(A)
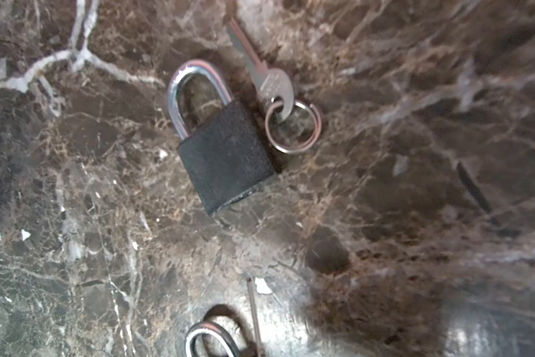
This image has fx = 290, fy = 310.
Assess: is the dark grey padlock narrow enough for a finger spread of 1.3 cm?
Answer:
no
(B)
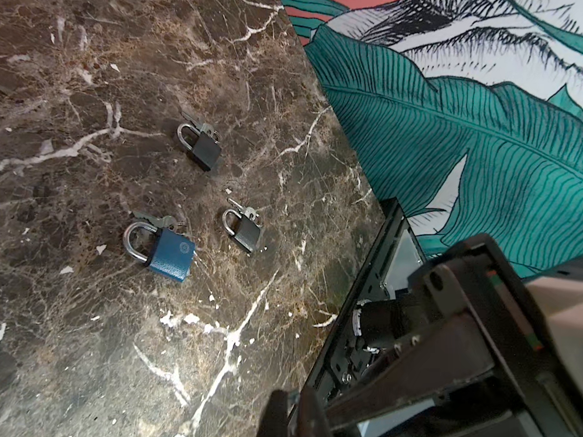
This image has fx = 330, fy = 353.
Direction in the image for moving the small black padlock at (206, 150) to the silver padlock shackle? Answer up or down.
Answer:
down
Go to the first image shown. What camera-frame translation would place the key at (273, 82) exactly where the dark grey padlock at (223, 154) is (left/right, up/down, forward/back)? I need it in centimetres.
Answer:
left: 1.7 / down: 2.2 / forward: 0.4
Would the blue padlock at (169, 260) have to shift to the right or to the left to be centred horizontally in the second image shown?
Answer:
right
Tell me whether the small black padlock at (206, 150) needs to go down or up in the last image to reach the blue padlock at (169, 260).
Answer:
down
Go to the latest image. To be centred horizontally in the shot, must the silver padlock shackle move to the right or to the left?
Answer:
right
